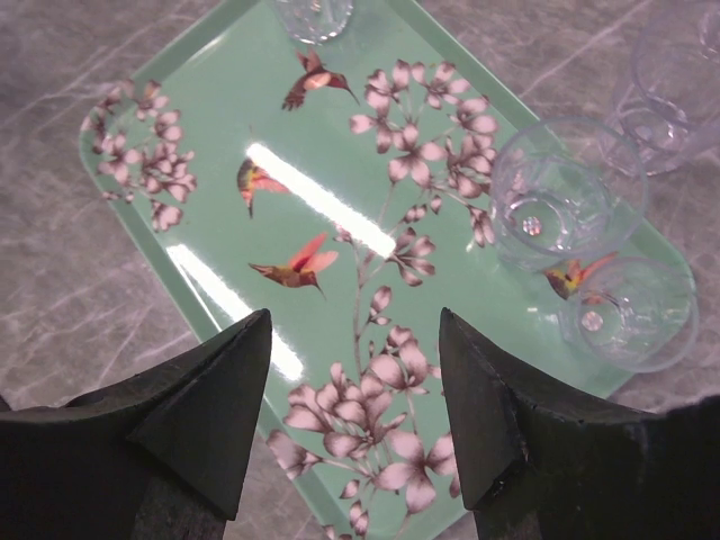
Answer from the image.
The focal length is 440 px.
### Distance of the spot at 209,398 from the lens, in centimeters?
9 centimeters or so.

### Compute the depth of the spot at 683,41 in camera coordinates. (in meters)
0.34 meters from the camera.

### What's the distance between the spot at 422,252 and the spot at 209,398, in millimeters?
Roughly 259 millimeters in a straight line.

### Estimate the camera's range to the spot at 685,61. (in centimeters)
Close to 34 centimeters.

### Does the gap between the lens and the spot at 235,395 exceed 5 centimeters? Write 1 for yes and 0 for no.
1

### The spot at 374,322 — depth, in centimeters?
The camera is 33 centimeters from the spot at 374,322.

